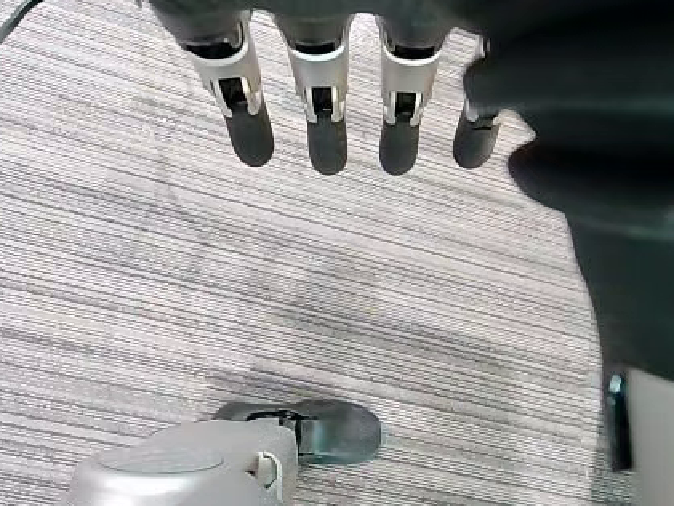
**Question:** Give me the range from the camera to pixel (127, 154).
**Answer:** 568 millimeters

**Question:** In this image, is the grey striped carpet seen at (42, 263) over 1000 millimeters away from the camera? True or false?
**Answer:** false

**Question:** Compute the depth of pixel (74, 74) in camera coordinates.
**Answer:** 576 millimeters

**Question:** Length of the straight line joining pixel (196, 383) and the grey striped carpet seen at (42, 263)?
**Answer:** 204 millimeters

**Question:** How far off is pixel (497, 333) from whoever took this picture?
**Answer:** 581 millimeters

